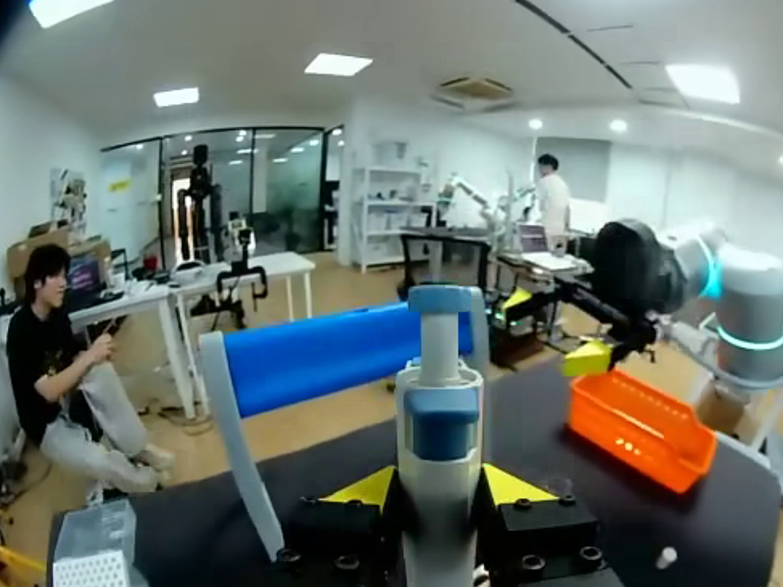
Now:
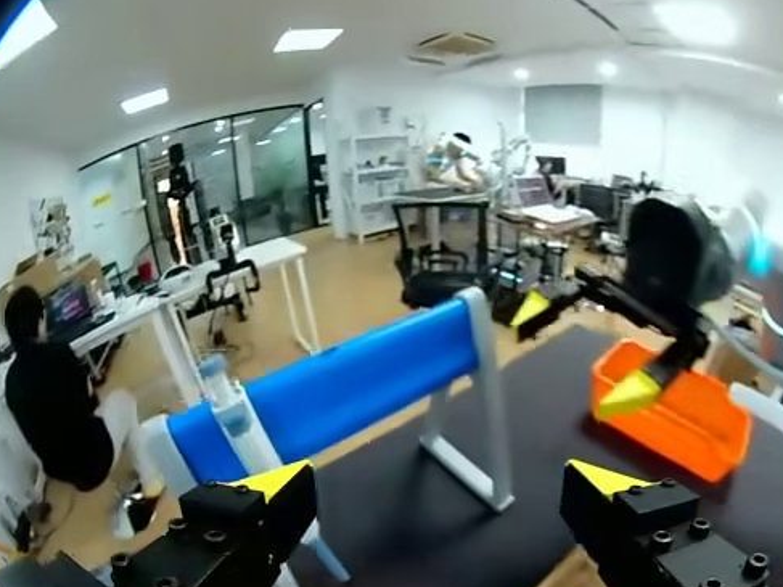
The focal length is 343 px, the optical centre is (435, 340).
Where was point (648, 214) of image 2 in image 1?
[609, 235]
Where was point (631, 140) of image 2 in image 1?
[634, 197]
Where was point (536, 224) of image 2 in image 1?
[533, 269]
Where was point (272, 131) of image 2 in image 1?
[290, 150]
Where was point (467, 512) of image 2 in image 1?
hidden
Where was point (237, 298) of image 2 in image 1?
[239, 305]
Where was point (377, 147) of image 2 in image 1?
[389, 180]
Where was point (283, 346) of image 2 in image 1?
hidden
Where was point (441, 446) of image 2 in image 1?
hidden
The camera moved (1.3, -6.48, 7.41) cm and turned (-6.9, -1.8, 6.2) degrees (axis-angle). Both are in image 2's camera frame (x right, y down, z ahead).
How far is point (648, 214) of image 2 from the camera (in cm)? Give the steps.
Same point in image 1: (609, 235)
Lens distortion: too large to triangulate
Depth ~ 20.3 cm
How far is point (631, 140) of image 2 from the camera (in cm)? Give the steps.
Same point in image 1: (634, 197)
Lens distortion: too large to triangulate
Depth ~ 391.1 cm
